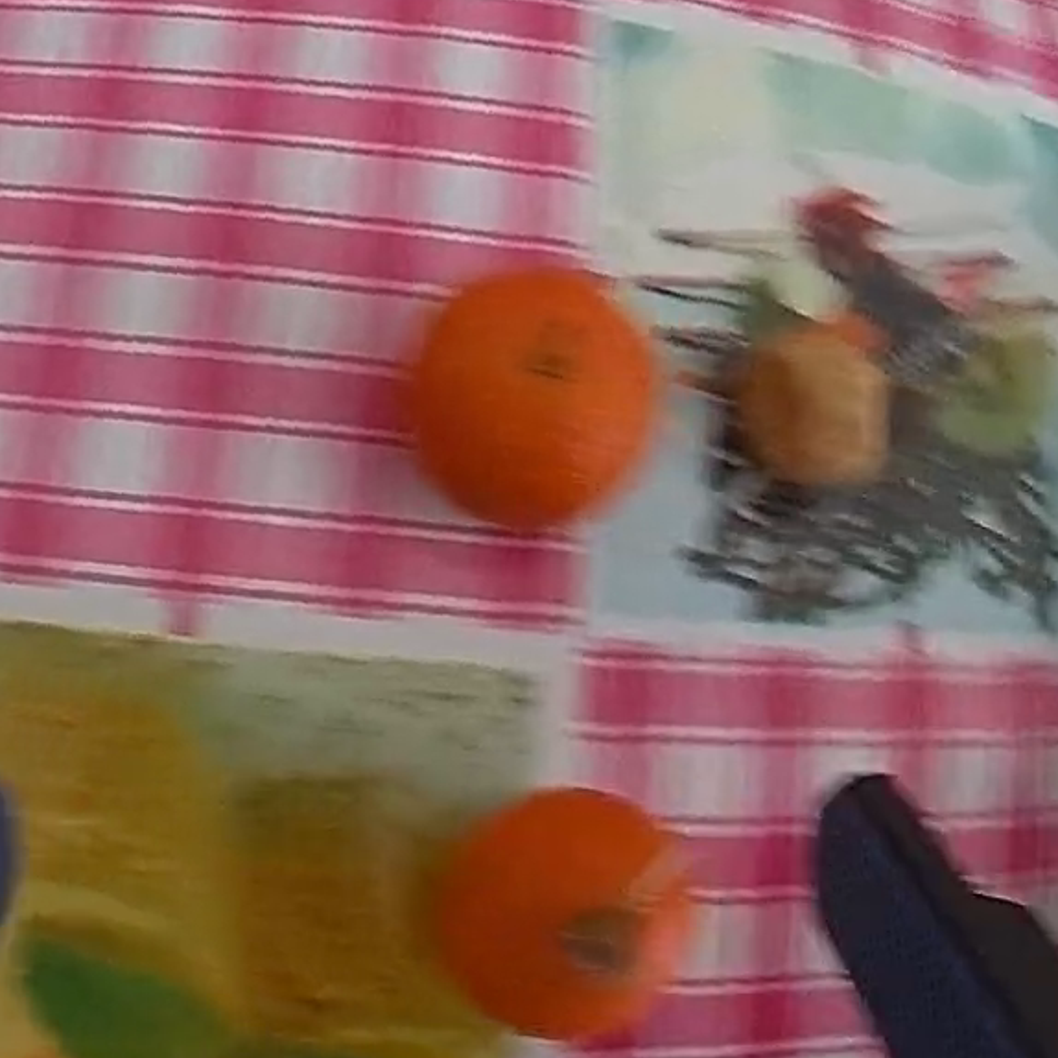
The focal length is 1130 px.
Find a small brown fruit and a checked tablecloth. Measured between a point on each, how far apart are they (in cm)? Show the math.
Small brown fruit: pixel (813, 406), depth ≈ 17.0 cm
Checked tablecloth: pixel (199, 159), depth ≈ 18.8 cm
Difference across the image ≈ 10.9 cm
Depth difference = 18.8 − 17.0 = 1.8 cm
Total distance = √(difference across the image² + depth difference²) = √(10.9² + 1.8²) = 11.0 cm
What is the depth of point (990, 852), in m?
0.171
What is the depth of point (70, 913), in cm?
15.1
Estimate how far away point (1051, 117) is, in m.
0.214
